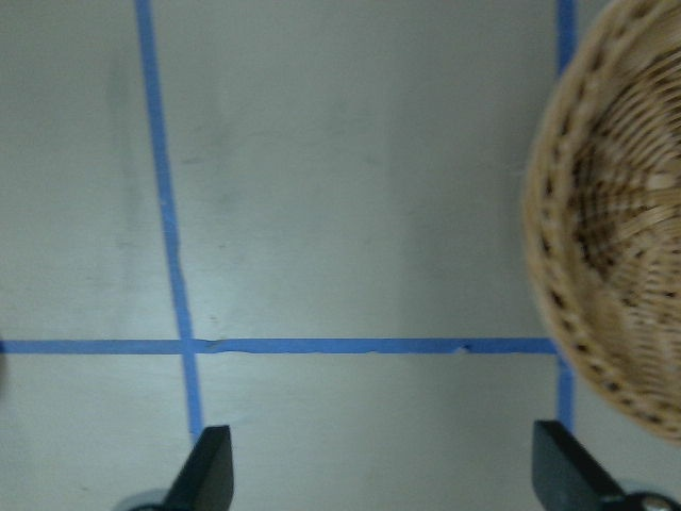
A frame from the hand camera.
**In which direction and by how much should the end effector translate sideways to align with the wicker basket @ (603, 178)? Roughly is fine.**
5 inches right

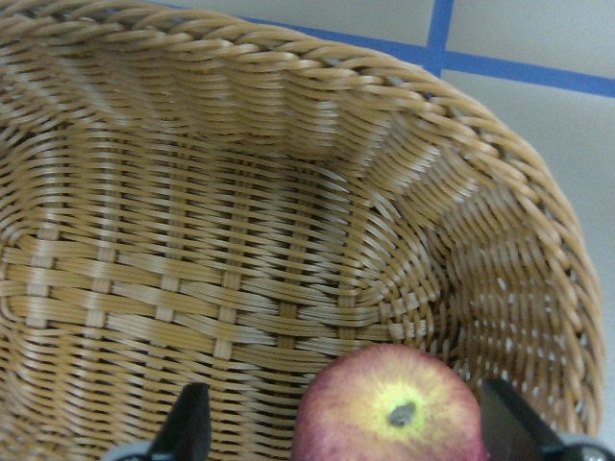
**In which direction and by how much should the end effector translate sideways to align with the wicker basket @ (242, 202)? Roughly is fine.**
2 inches left

